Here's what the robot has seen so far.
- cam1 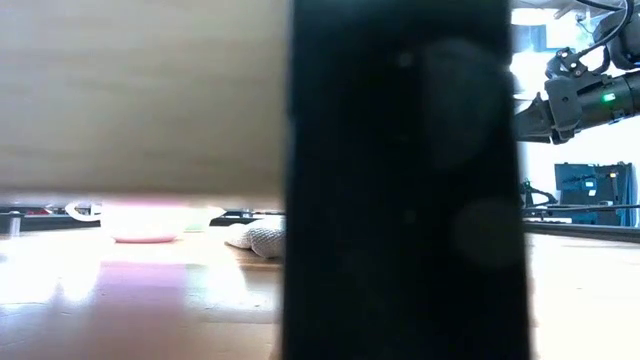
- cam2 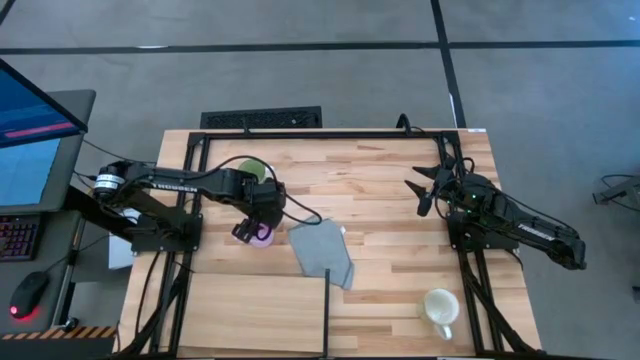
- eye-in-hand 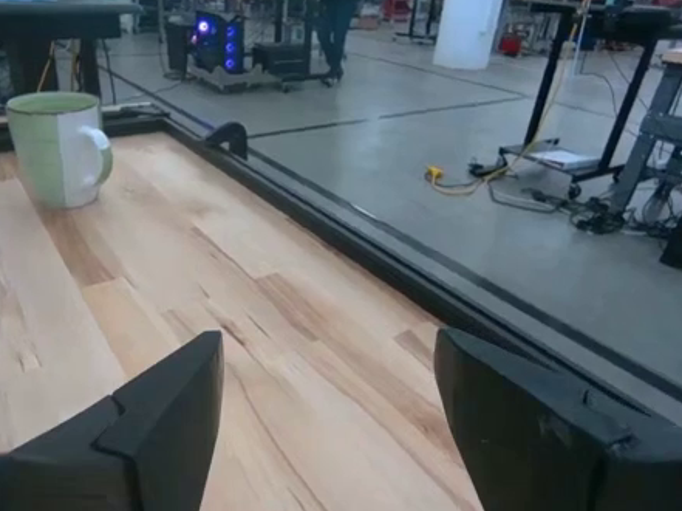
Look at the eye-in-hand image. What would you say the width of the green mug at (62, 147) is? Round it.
9 centimeters
